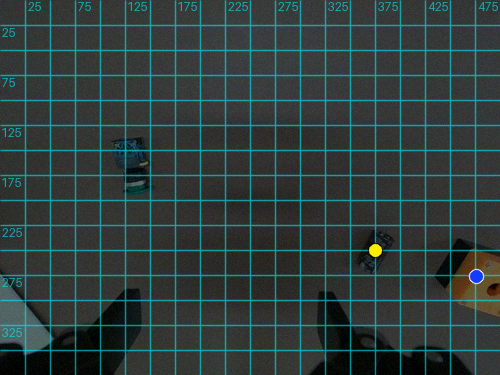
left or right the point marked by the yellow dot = right
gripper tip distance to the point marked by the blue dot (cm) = 41.2
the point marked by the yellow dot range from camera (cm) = 45.0
